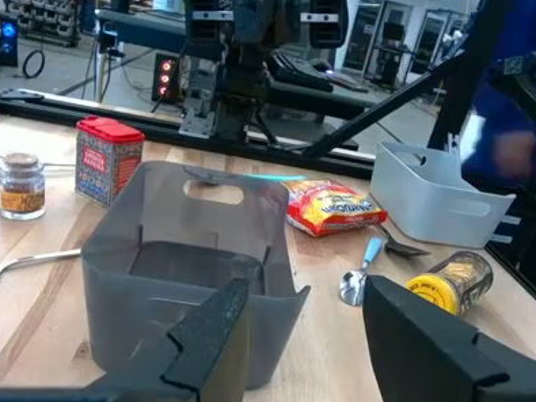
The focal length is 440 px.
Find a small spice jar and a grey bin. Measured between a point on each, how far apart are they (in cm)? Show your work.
Small spice jar: pixel (22, 167), depth ~ 40.5 cm
Grey bin: pixel (173, 245), depth ~ 43.3 cm
Gap across the image ~ 15.3 cm
Depth gap = 43.3 - 40.5 = 2.8 cm
Total distance = sqrt(gap across the image**2 + depth gap**2) = sqrt(15.3**2 + 2.8**2) = 15.6 cm
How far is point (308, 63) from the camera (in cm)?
150.3
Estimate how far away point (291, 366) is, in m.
0.321
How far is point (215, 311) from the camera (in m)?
0.084
